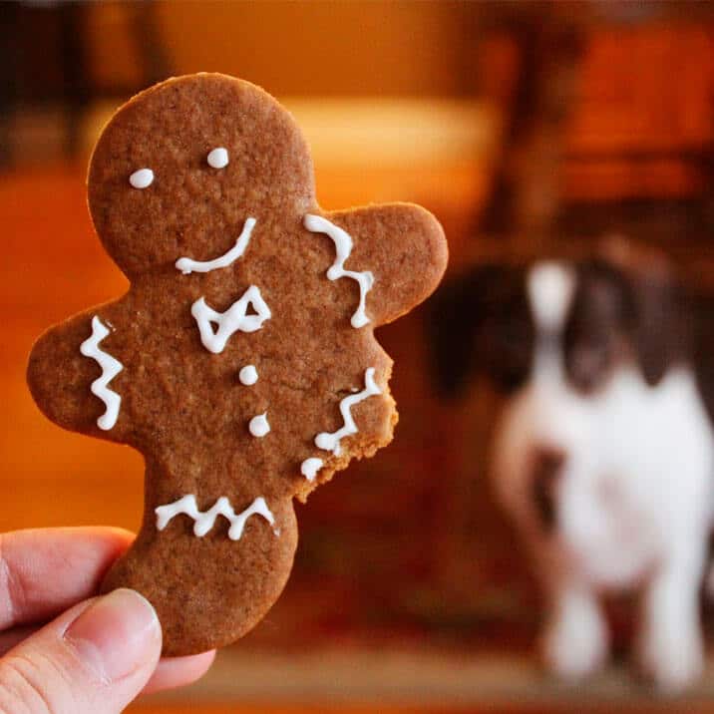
Query: What's the distance to the gingerbread man cookie from the camera position?
(A) 110.2 centimeters
(B) 55.1 centimeters
(C) 27.6 centimeters
(D) 220.3 centimeters
Result: C
Query: Along its longest axis, how long is the gingerbread man cookie?
(A) 10.1 centimeters
(B) 5.3 centimeters
(C) 2.8 centimeters
(D) 1.5 centimeters
Result: A
